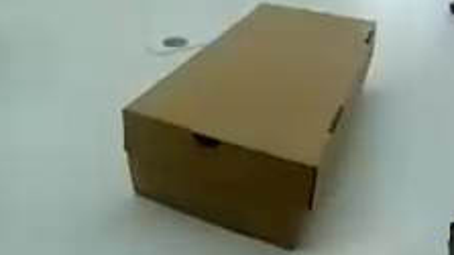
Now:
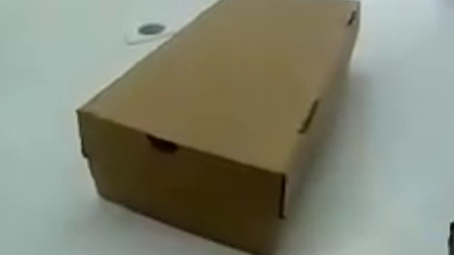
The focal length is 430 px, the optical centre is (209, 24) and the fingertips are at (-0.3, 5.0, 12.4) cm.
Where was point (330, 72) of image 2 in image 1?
[352, 84]
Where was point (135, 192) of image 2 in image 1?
[169, 187]
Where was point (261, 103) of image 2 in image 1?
[293, 106]
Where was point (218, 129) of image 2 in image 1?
[256, 128]
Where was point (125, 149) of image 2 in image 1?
[166, 145]
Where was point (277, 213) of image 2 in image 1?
[306, 204]
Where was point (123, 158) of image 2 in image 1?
[162, 153]
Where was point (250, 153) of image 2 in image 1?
[286, 149]
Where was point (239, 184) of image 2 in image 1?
[272, 177]
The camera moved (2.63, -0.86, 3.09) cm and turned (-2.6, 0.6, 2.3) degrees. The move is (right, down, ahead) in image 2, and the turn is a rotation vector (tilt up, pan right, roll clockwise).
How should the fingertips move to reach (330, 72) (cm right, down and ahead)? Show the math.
Same point in image 1: (352, 84)
Lens distortion: too large to triangulate
Depth by eye: about 33.5 cm
Right of the camera: about 9.7 cm
Down from the camera: about 3.8 cm
Offset = (right, down, depth) - fingertips = (9.7, 3.8, 33.5) - (-0.3, 5.0, 12.4) = (10.0, -1.2, 21.1) cm
Is that point where the fingertips would close? no
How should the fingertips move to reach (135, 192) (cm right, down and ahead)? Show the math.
Same point in image 1: (169, 187)
Lens distortion: too large to triangulate
Depth by eye: about 30.5 cm
Right of the camera: about -5.6 cm
Down from the camera: about 12.7 cm
Offset = (right, down, depth) - fingertips = (-5.6, 12.7, 30.5) - (-0.3, 5.0, 12.4) = (-5.3, 7.7, 18.1) cm
Is that point where the fingertips would close? no
